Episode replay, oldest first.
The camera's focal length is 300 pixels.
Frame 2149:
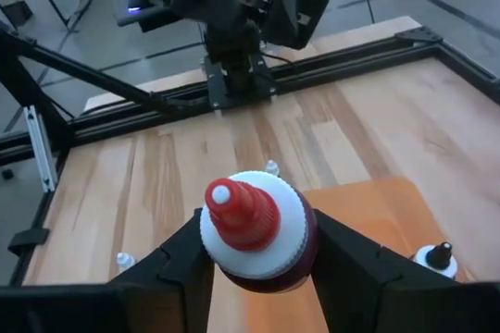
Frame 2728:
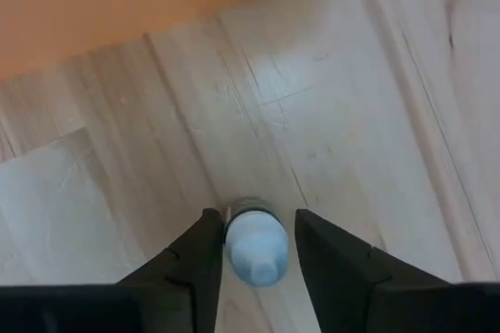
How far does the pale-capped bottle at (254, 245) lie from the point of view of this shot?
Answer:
Approx. 0.085 m.
